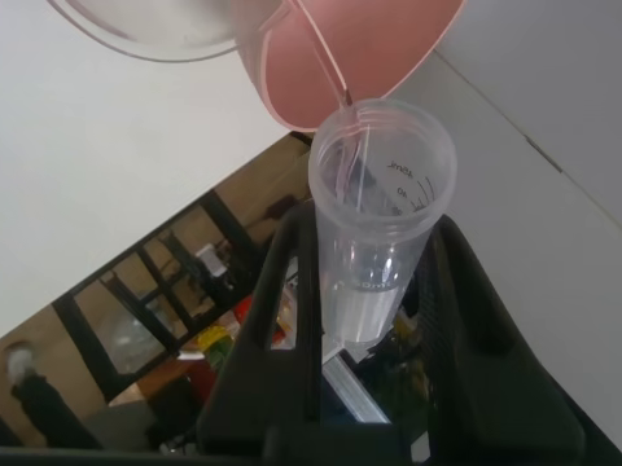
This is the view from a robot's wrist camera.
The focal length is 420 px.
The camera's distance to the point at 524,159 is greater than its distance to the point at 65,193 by 127 millimetres.
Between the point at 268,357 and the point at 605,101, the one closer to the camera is the point at 268,357.
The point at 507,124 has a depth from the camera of 392 millimetres.
